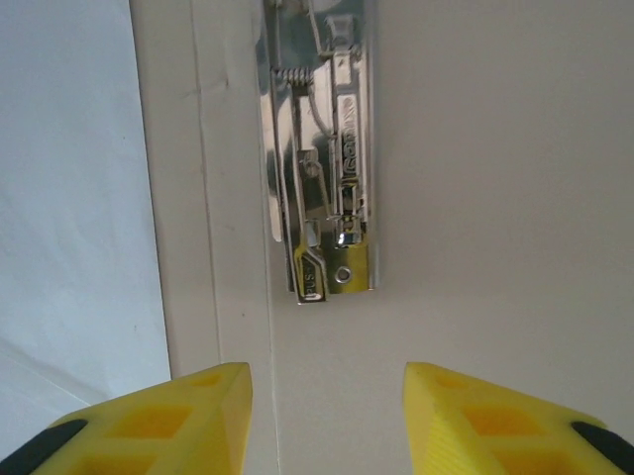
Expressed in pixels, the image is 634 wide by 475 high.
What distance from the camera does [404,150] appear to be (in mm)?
128

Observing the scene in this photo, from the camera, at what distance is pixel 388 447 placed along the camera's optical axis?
0.147 meters

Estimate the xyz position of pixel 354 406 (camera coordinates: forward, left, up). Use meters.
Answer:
(0.144, -0.012, -0.062)

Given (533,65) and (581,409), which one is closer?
(533,65)

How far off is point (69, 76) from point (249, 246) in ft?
0.262

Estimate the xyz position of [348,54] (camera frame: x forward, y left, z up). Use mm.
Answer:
(122, -8, 58)

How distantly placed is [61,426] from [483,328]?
0.126m

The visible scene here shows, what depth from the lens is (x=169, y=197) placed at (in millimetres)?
130

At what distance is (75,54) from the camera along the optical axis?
0.123m

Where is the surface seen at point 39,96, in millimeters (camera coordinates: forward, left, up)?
(126, 93, 46)

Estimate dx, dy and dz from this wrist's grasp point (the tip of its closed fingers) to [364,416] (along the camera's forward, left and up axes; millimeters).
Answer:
(52, -14, -32)

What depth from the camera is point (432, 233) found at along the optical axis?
0.434 ft

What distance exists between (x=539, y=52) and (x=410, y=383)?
0.361ft

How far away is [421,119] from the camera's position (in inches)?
4.96

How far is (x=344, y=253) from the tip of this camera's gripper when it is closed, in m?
0.049

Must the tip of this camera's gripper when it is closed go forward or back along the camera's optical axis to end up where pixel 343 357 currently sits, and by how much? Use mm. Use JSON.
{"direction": "forward", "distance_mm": 48}

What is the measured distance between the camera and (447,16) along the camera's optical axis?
0.121 m

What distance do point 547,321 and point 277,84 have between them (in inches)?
4.89

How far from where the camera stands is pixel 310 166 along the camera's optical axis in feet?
0.416

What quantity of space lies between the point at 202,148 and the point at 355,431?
11.6 cm

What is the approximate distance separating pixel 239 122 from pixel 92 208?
0.059 meters

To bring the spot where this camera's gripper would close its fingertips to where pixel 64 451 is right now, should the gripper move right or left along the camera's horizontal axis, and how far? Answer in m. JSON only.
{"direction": "left", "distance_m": 0.038}

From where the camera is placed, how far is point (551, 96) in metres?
0.124
